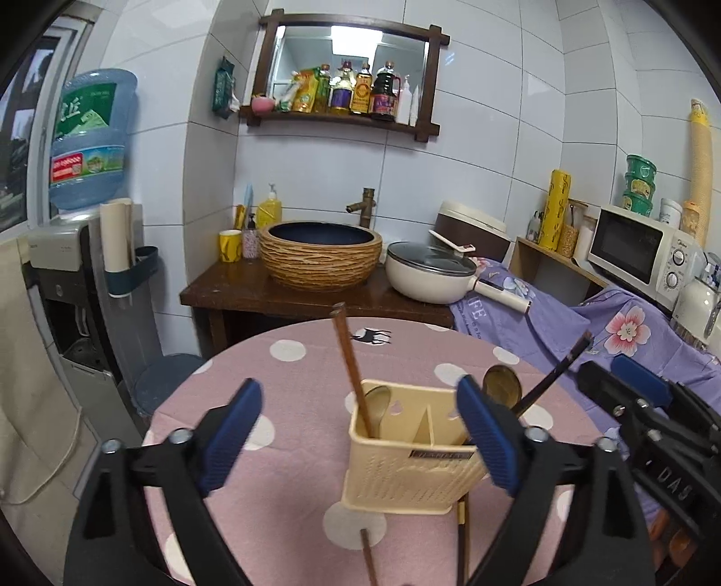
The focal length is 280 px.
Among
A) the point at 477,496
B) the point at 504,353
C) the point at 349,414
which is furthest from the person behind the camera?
the point at 504,353

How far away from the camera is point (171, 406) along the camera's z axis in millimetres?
336

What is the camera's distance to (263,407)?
385mm

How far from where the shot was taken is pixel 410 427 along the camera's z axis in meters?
0.264

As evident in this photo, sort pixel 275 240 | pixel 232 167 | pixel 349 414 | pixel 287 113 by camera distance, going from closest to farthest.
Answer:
pixel 349 414
pixel 275 240
pixel 287 113
pixel 232 167

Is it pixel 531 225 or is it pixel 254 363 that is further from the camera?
pixel 531 225

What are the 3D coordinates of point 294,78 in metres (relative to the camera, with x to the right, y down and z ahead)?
(-0.243, -0.839, 0.760)

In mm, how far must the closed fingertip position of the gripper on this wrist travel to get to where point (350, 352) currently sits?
75

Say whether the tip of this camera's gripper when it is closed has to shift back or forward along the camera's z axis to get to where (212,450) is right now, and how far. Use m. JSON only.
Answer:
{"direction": "back", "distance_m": 0.066}

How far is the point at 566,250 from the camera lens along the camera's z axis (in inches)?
36.80

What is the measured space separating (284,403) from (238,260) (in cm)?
70.9

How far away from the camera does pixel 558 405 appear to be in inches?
16.94

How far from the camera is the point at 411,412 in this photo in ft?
0.846

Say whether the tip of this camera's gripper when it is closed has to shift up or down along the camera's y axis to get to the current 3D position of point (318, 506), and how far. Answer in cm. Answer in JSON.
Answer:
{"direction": "down", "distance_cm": 20.1}

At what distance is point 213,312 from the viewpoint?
0.727m

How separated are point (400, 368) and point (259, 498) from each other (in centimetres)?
34.9

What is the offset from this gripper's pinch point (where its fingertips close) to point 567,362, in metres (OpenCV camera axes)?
(0.164, 0.012, 0.039)

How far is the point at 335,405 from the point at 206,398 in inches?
8.21

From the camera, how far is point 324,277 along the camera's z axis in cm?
73.1

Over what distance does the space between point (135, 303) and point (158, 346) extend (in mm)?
229

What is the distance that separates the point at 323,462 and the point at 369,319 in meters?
0.402

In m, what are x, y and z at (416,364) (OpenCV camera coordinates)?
(0.112, 0.123, 0.534)

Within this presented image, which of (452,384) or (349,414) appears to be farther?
(452,384)

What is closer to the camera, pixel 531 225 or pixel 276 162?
pixel 276 162

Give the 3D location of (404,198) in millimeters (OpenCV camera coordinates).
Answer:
(181, -428, 1062)

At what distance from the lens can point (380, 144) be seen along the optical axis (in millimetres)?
957

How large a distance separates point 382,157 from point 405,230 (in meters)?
0.323
